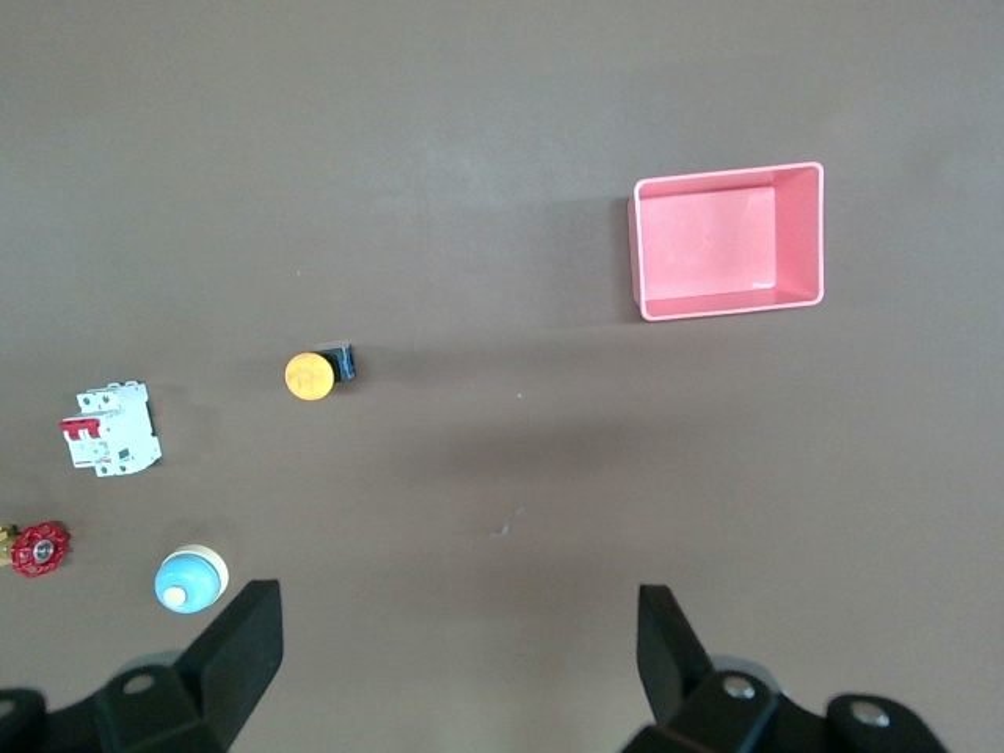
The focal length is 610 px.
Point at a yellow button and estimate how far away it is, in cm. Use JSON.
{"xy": [308, 369], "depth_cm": 48.6}
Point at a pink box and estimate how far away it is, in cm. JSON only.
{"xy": [727, 242], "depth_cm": 53.5}
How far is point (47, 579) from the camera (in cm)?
61.0
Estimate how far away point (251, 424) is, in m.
0.57
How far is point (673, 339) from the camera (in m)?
0.56
